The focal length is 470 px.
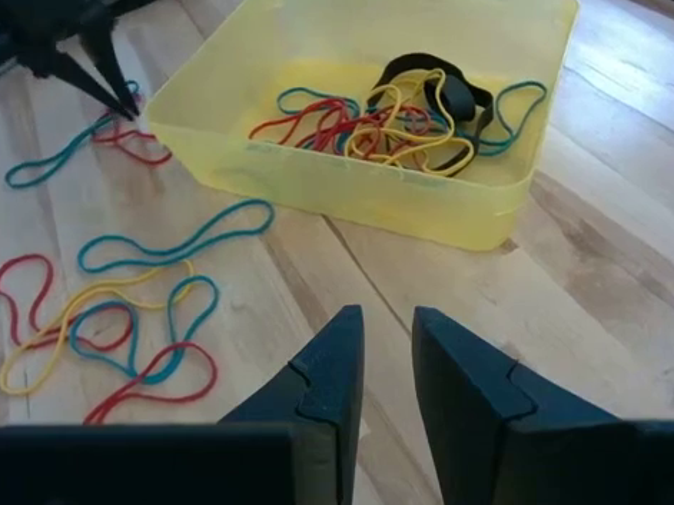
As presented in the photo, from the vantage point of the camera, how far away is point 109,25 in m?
0.357

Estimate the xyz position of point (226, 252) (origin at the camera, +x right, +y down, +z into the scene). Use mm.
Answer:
(-74, 0, 317)

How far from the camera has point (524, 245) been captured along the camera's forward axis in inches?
10.92

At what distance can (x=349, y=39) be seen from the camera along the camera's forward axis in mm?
405

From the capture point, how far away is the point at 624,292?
249mm

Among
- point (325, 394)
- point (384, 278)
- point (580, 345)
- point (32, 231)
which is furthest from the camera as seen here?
point (32, 231)

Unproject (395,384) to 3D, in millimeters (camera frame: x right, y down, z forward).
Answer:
(31, 69, 244)

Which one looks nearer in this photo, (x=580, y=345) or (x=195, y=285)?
(x=580, y=345)

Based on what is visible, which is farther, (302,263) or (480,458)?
(302,263)

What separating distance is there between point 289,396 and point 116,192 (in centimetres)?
35.8

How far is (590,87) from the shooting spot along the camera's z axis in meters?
0.344

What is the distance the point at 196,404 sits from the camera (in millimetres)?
259

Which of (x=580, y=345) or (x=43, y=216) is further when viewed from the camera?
(x=43, y=216)

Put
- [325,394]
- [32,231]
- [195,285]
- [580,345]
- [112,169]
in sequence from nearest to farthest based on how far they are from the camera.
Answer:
[325,394]
[580,345]
[195,285]
[32,231]
[112,169]

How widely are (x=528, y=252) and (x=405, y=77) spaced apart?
191mm

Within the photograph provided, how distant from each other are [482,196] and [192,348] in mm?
186

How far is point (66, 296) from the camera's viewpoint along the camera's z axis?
0.320m

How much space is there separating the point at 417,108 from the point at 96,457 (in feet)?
1.090

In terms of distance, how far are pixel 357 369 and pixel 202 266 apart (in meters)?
0.253

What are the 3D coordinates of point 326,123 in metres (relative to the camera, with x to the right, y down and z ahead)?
(-0.008, -0.101, 0.367)

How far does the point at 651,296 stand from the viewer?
245mm

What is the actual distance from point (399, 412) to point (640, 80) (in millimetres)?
305

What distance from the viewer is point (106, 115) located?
0.440 metres
